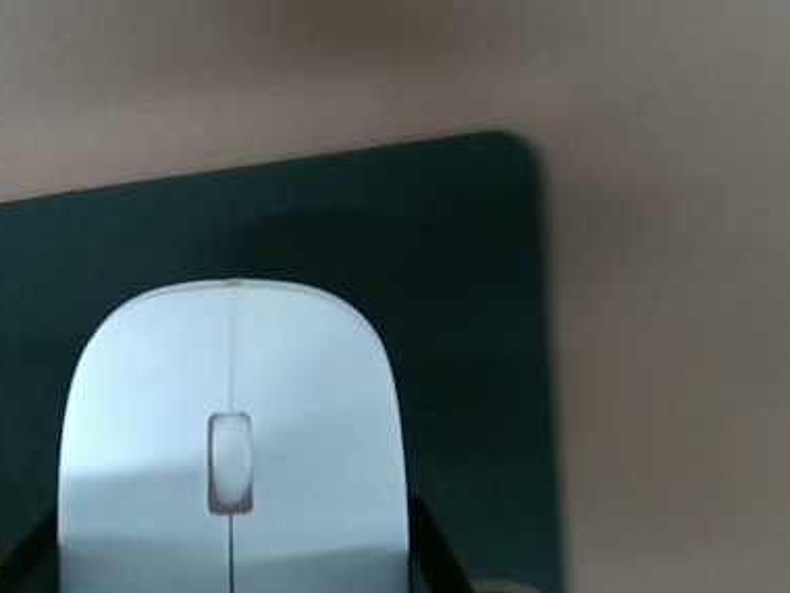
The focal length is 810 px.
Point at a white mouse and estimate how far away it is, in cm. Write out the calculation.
Location: (233, 523)
Edge pixels: (59, 498), (406, 498)
Apparent size = 406 - 59 = 347 px
Actual size ~ 5.7 cm
Depth = focal length * actual size / apparent size = 810 * 5.7 / 347 = 13.3 cm
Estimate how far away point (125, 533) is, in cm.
13.0
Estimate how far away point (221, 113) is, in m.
0.185
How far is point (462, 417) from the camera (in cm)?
21.4
